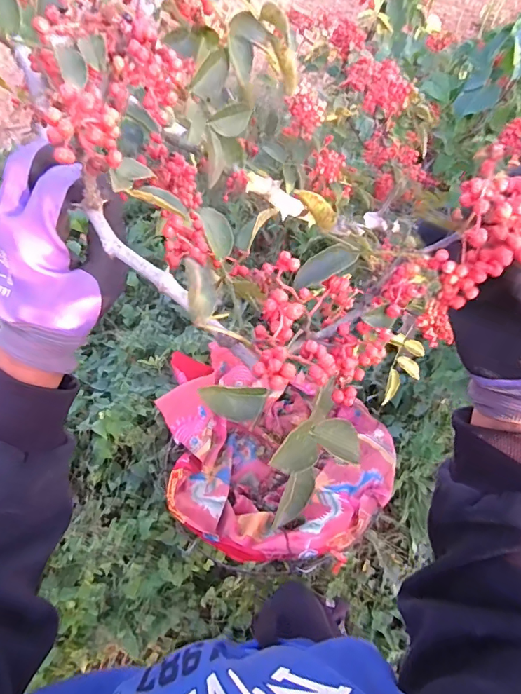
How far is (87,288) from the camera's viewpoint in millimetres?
280

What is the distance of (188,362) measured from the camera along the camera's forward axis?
1423 millimetres

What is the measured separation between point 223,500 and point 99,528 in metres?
0.320

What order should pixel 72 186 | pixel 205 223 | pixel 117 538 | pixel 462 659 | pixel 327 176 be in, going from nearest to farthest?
pixel 205 223
pixel 72 186
pixel 462 659
pixel 327 176
pixel 117 538

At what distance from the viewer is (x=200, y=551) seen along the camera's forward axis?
3.717 ft

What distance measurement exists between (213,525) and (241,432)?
37.3 centimetres

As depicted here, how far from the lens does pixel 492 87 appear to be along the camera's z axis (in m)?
0.896

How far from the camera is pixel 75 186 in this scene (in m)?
0.244

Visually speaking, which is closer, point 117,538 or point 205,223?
point 205,223

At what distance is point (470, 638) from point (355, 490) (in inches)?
36.12

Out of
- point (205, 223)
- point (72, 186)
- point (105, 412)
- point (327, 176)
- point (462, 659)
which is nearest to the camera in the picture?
point (205, 223)

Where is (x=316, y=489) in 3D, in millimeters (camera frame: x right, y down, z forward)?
(156, 399, 1204)

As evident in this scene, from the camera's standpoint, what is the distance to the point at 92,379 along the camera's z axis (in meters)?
1.425

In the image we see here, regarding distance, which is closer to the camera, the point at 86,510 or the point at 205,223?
the point at 205,223

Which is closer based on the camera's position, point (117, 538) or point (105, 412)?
point (117, 538)

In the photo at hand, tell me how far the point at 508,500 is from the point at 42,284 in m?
0.326

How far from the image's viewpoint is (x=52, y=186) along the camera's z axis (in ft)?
0.794

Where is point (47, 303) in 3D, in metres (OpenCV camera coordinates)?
(-0.134, -0.027, 0.275)

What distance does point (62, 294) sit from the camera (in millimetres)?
275

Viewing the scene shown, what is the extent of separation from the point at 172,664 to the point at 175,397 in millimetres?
1012

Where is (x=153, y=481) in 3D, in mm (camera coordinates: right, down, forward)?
(-297, 377, 1195)

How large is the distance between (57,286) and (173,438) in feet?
3.441

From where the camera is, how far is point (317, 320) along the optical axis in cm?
24.3
